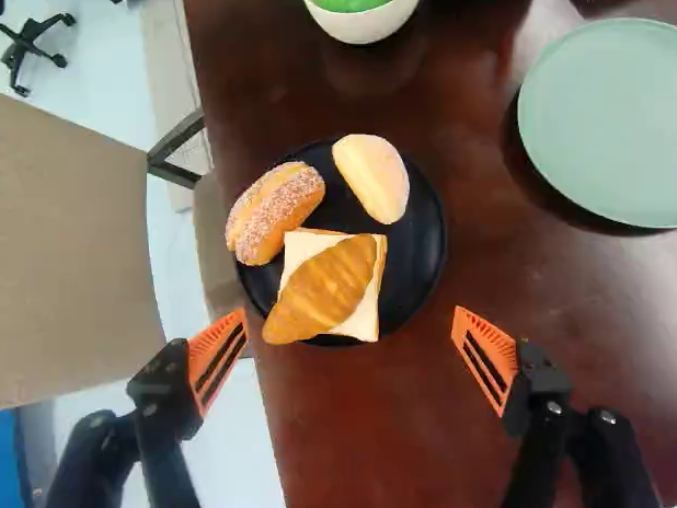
Straight-line distance, the spot at 455,13 to the spot at 509,193, in cm?
26.5
Find the distance between the spot at 624,254 and the spot at 222,454. Give it in cm.
132.3
does the spot at 566,90 sit further than 10 cm away from the lens
Yes.
Depth of the spot at 76,118 from the viewer, in cm?
155.3
How far does the spot at 222,454 lie from the point of view of this shot, in cm?
100.6
